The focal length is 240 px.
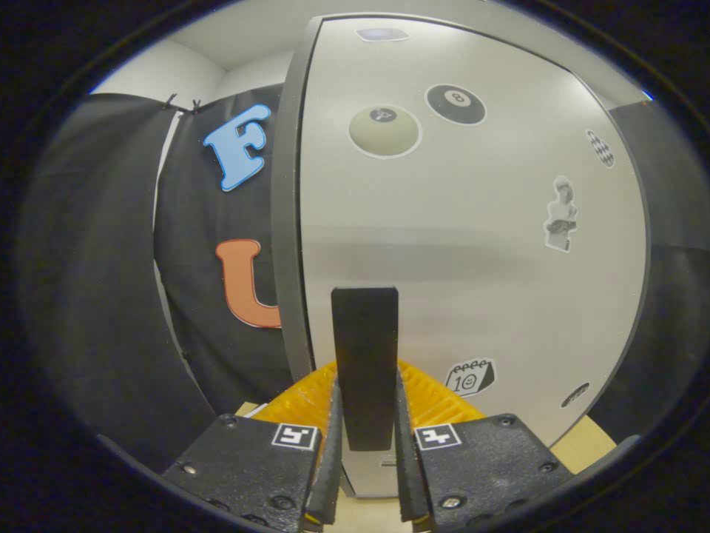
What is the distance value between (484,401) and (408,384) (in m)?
0.116

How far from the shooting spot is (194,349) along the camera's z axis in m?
0.792

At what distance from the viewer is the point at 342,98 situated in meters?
0.135

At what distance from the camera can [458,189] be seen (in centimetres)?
13.7

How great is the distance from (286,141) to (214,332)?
86.7 cm

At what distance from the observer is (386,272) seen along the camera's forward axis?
0.149m

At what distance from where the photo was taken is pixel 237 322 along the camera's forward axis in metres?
0.748

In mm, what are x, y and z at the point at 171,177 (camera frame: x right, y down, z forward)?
(-784, -445, 742)

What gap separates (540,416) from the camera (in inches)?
6.03

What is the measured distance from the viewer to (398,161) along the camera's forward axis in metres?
0.139

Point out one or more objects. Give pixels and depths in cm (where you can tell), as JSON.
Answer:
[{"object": "shoe cabinet door", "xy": [476, 243], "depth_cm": 14.1}, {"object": "tan floor strip", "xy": [590, 443]}]

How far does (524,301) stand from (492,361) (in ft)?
0.191

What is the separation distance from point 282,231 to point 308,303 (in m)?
0.057

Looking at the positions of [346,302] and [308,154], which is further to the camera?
[308,154]

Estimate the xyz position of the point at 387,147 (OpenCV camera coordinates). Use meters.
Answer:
(0.020, -0.088, 0.138)

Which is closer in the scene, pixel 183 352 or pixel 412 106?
pixel 412 106

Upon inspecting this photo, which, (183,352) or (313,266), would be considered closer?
(313,266)

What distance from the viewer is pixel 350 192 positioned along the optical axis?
0.474 feet
